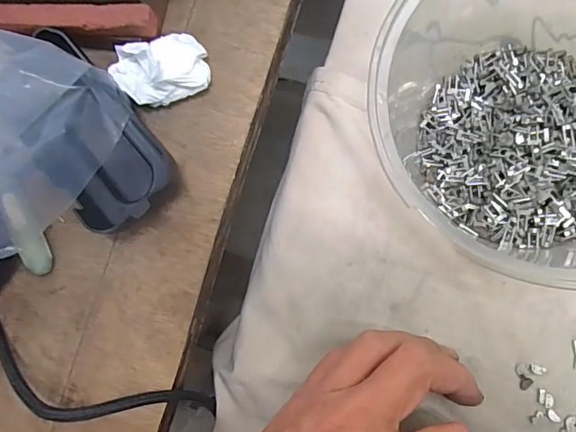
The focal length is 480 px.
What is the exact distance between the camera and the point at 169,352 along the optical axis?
23.4 centimetres

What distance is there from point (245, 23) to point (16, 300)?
19.0cm

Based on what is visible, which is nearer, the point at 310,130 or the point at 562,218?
the point at 562,218

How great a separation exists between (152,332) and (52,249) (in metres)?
0.071

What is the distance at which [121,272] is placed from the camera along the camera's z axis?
0.245 meters

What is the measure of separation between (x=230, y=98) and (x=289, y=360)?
0.137 meters

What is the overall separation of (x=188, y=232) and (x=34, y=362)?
10.5 centimetres

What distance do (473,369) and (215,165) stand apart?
0.160 metres

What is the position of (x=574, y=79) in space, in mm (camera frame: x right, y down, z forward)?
(140, -66, 229)

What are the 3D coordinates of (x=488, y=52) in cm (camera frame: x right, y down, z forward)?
(10.3, -8.4, 24.1)

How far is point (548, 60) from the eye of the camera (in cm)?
23.3

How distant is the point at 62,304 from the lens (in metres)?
0.249

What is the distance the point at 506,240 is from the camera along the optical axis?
0.722 feet

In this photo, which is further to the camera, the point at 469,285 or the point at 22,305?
the point at 22,305

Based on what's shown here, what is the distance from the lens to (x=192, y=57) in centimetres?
23.3

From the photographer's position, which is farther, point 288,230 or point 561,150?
point 288,230

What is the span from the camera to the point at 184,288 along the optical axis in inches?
9.33

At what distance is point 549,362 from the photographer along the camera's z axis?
0.718ft

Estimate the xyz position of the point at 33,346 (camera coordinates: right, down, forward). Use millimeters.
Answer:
(-131, 67, 249)

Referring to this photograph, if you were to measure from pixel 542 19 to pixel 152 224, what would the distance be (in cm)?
23.0

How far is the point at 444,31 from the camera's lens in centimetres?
25.9
